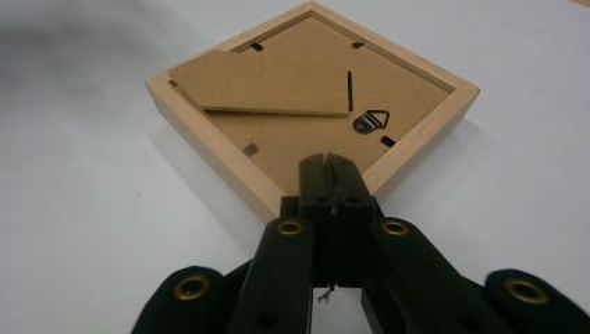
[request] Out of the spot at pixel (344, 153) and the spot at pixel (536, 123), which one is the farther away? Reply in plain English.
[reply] The farther one is the spot at pixel (536, 123).
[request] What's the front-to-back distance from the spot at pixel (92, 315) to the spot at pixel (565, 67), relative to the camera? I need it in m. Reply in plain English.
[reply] Something like 0.090 m.
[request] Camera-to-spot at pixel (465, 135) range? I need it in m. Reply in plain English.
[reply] The depth is 0.172 m.
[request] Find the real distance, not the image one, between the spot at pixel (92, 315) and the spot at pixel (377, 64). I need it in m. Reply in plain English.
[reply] approx 0.176 m
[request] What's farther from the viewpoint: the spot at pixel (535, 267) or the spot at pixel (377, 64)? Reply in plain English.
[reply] I think the spot at pixel (377, 64).
